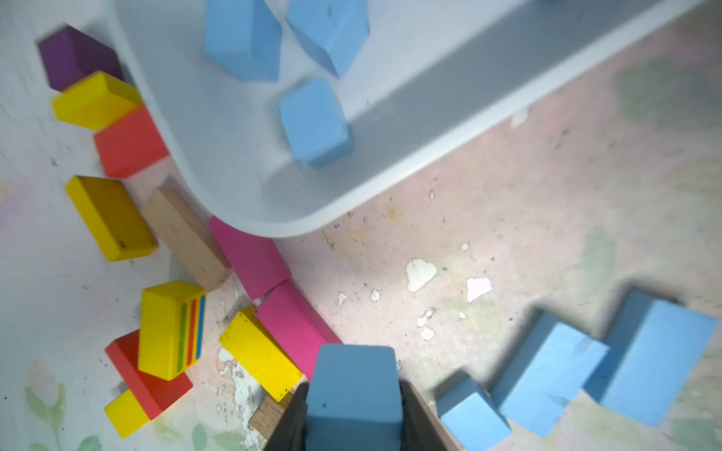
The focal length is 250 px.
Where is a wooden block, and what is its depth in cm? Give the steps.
Position in the image: (169, 215)
Opposite edges: (151, 194), (223, 280)
Apparent size = sqrt((223 - 151)^2 + (280 - 194)^2) = 112 px
Actual size: about 8.2 cm
Distance = focal length * actual size / apparent size = 250 * 8.2 / 112 = 18.3 cm
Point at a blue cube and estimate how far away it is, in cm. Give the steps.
Position in the image: (557, 357)
Opposite edges: (516, 422), (576, 329)
Apparent size = sqrt((576 - 516)^2 + (422 - 329)^2) = 111 px
Actual size: about 6.2 cm
Distance = focal length * actual size / apparent size = 250 * 6.2 / 111 = 14.0 cm
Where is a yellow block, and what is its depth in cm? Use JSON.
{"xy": [109, 212], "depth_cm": 18.5}
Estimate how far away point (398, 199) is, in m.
0.162
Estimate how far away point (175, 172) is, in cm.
19.1
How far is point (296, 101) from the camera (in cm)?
13.5
